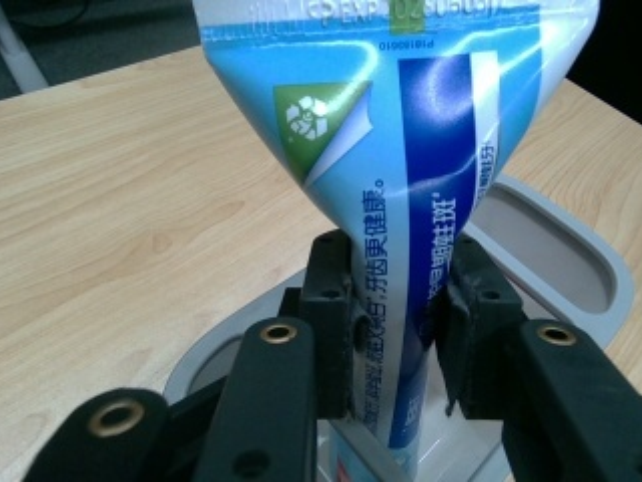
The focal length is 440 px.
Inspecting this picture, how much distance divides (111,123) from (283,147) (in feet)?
0.987

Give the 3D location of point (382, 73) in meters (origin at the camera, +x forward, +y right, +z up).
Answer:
(0.067, 0.010, 0.026)

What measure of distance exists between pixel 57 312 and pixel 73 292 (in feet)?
0.042

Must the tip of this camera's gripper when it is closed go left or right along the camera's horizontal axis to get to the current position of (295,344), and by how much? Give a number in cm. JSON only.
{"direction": "left", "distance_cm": 2.1}

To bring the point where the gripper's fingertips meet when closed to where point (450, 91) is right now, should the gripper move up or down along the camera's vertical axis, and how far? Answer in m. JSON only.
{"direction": "up", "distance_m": 0.031}

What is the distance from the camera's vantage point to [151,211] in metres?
0.282

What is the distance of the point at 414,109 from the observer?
2.66 inches

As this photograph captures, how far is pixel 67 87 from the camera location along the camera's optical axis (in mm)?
344

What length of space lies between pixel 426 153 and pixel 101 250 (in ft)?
0.797

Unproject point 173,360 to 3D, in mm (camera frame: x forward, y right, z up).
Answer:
(228, -75, -61)

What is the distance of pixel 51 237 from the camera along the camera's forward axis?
0.265 metres

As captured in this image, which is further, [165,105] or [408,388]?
[165,105]

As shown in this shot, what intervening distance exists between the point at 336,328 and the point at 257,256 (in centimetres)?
19.8

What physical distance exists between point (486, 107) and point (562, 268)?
4.41 inches

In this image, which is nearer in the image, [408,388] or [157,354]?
[408,388]

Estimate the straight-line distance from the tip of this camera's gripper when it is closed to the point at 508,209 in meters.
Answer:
0.082

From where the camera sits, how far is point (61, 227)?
270 millimetres

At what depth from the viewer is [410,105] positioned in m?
0.067

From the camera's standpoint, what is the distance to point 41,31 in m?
1.436

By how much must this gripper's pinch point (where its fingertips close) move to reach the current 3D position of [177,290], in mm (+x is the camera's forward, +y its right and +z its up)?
(140, -98, -20)

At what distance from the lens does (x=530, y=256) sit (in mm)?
161

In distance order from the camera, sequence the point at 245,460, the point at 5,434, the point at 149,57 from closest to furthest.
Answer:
the point at 245,460 < the point at 5,434 < the point at 149,57

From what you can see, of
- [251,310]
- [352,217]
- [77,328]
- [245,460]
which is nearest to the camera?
[245,460]

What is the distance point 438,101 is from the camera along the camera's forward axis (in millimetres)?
67

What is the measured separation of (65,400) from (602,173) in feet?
1.324

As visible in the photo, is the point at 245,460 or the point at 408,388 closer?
the point at 245,460

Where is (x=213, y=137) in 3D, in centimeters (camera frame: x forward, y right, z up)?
(32.8, -7.9, 7.6)
